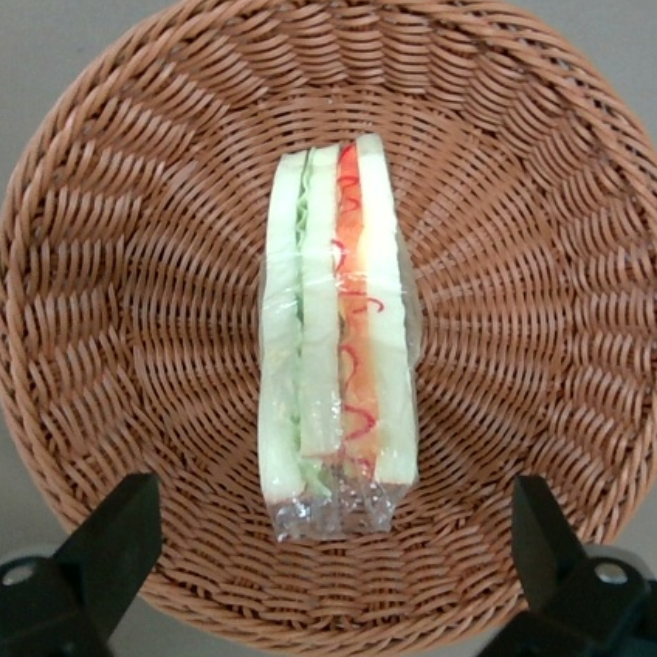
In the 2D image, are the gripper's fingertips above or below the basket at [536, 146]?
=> below
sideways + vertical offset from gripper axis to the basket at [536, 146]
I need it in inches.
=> 3.2 inches right, 3.9 inches up
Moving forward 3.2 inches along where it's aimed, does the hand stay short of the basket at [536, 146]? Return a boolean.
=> true
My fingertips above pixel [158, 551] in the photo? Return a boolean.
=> true
